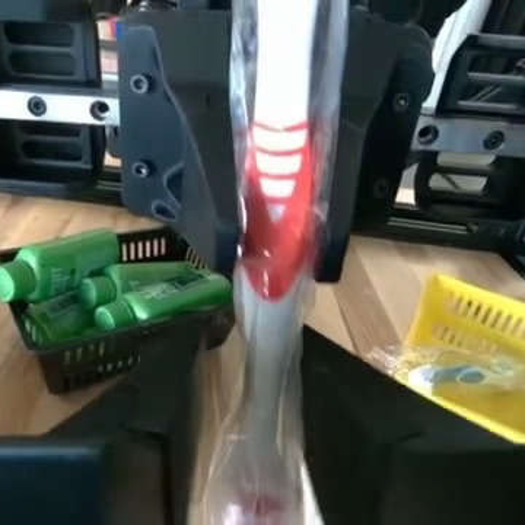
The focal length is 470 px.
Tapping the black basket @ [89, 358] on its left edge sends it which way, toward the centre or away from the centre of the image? Toward the centre.
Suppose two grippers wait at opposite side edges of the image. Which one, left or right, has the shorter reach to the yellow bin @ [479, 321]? Right.
